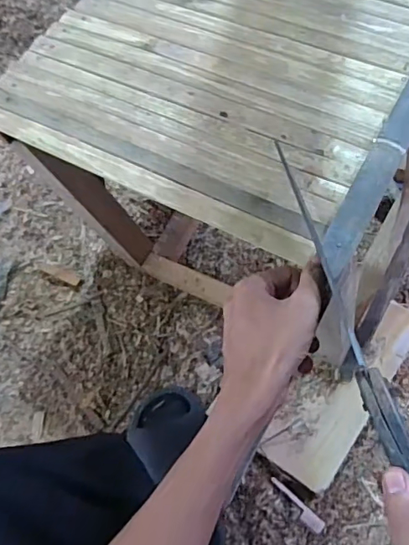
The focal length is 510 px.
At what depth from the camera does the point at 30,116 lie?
0.536 meters

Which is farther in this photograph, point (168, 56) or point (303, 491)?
point (303, 491)

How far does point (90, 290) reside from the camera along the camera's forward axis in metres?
0.840

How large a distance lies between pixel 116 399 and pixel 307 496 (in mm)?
300

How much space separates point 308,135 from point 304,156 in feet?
0.081

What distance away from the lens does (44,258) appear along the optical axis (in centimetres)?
87.4

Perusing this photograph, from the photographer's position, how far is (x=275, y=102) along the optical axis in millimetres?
468

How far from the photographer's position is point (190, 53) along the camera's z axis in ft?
1.701

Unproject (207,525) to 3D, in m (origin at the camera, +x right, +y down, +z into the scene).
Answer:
(0.004, 0.151, 0.303)

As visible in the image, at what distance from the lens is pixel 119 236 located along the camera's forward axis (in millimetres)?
728

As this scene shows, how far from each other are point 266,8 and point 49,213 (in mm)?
530

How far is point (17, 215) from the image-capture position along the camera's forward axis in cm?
91.6

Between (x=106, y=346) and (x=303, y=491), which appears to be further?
(x=106, y=346)

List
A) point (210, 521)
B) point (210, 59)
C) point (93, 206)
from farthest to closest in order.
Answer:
point (93, 206)
point (210, 59)
point (210, 521)

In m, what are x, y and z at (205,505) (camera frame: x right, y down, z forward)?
(0.003, 0.137, 0.301)

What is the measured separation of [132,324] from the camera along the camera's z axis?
2.602 feet

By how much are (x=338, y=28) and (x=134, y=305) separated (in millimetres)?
490

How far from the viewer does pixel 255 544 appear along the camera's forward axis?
67.9 cm

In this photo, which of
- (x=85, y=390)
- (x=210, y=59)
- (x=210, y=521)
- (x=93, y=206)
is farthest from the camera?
(x=85, y=390)

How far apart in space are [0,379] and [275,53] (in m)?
0.600

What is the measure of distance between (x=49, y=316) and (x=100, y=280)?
0.295 ft

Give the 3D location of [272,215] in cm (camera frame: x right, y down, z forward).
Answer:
(6.0, -4.7, 42.4)

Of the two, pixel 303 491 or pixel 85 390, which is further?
pixel 85 390
